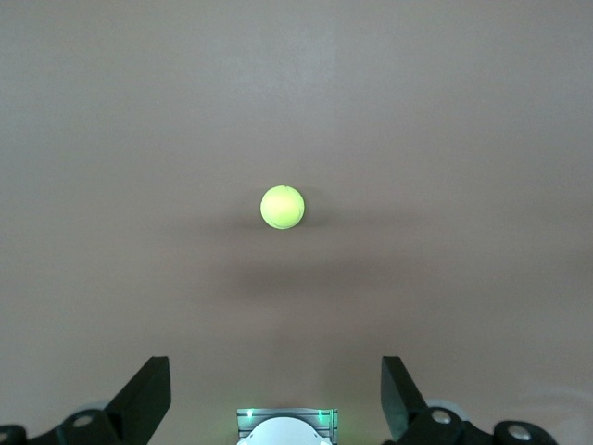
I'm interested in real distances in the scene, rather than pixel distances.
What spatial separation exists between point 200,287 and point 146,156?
0.761ft

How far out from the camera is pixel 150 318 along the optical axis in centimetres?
63.0

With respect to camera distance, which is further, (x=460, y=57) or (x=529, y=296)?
(x=529, y=296)

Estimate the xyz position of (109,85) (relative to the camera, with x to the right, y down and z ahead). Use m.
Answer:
(-0.282, -0.210, 0.530)

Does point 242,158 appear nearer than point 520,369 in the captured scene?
Yes

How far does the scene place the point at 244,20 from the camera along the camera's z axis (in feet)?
1.661

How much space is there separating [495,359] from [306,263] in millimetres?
390

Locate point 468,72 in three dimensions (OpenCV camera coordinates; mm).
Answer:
(248, -225, 522)

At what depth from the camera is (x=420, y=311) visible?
2.042 feet

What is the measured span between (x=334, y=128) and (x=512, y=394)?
0.591m

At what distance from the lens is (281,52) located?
0.517 m

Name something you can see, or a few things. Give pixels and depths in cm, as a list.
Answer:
- tennis ball (283, 206): 52.4 cm

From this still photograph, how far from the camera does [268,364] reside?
2.140 feet

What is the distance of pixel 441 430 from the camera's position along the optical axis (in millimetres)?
97

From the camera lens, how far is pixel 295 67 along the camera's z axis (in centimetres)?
52.2

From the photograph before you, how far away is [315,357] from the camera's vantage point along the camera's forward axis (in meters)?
0.647

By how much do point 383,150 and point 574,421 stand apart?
0.641 m
